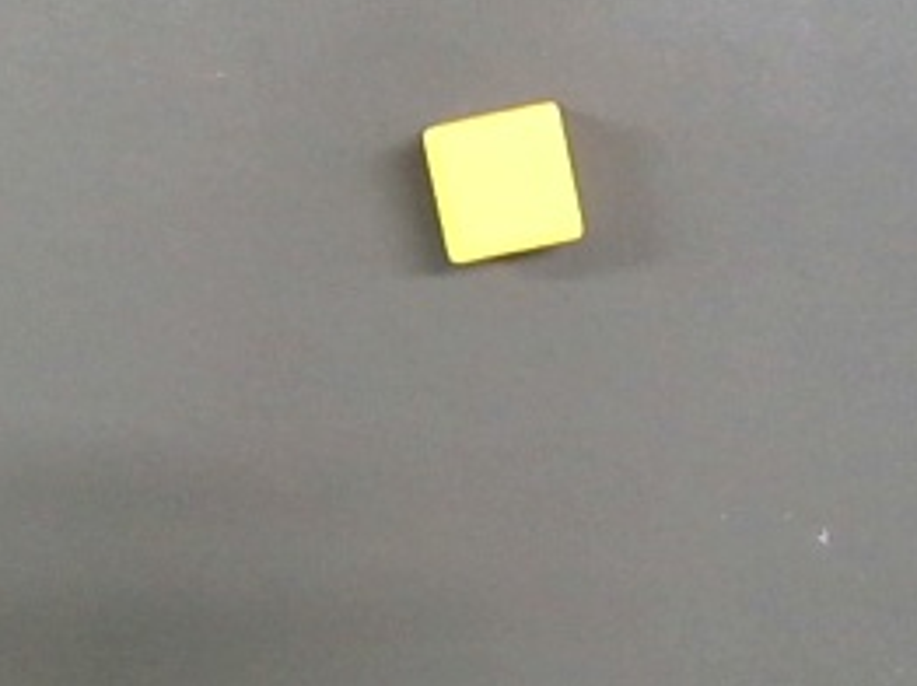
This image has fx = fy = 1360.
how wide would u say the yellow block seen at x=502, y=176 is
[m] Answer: 0.051m
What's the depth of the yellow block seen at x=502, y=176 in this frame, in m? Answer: 0.493m
